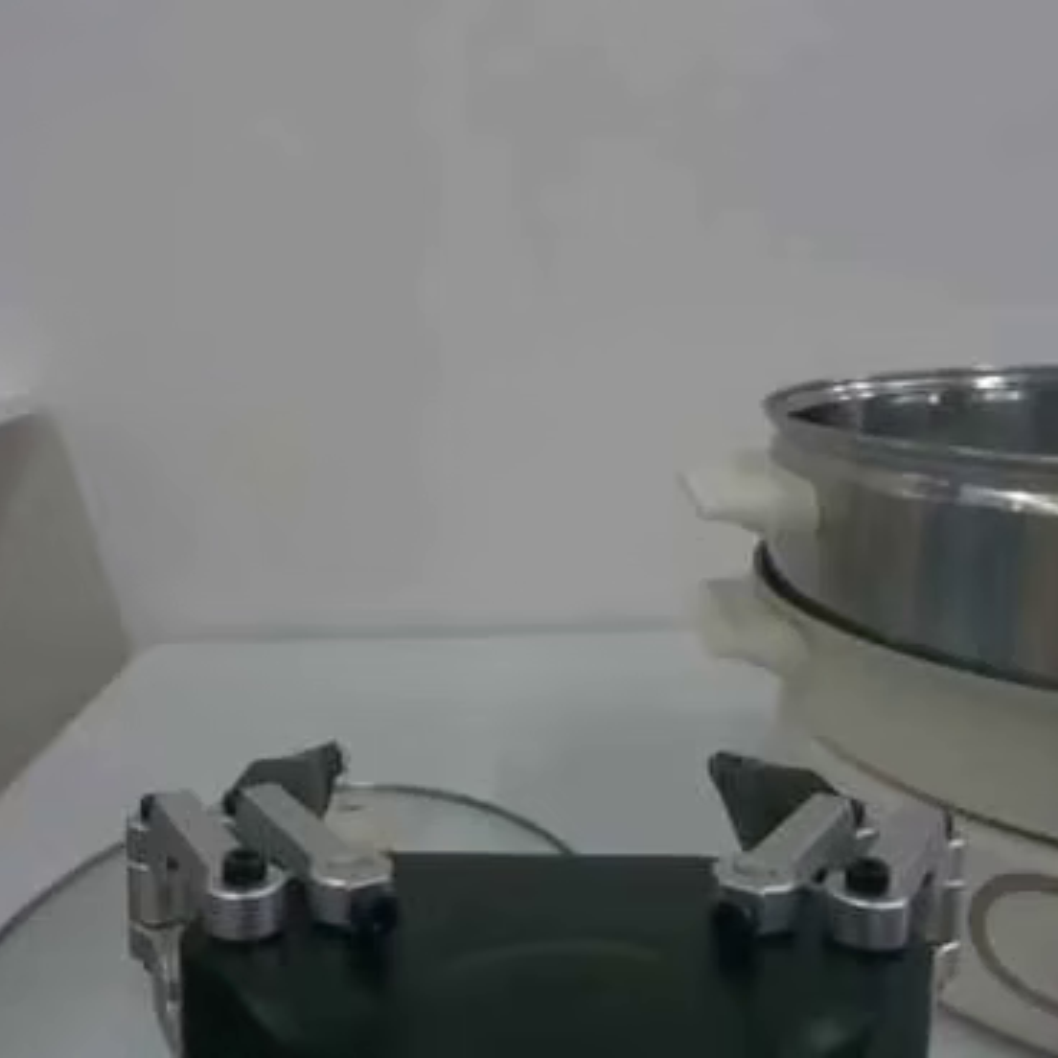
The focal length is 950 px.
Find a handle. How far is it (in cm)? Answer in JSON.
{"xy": [748, 493], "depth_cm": 39.2}
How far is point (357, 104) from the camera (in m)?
0.67
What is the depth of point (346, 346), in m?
0.71
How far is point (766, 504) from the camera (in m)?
0.39
